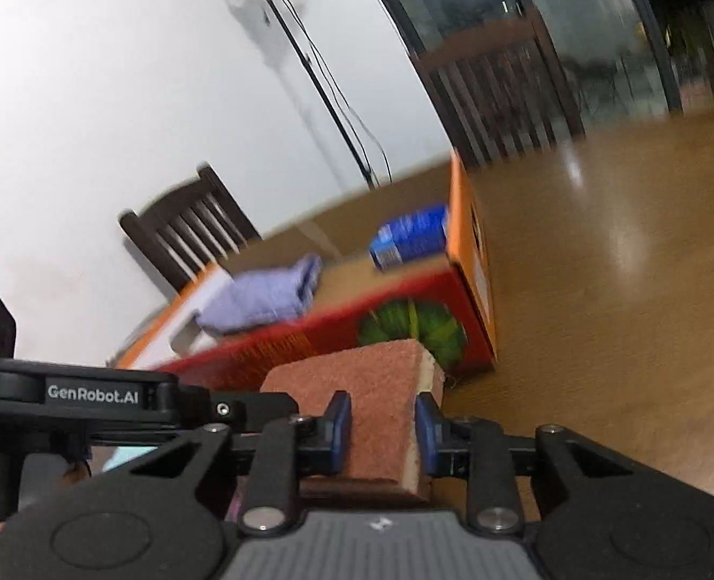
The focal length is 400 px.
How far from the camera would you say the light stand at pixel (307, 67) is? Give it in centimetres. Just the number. 145.5
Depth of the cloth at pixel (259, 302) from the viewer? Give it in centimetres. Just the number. 39.4
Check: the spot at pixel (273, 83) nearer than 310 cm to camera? Yep.
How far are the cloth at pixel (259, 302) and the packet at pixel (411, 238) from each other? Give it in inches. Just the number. 6.5
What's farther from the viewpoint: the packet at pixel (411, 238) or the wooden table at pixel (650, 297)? packet
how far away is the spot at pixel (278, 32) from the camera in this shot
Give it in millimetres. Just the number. 1565
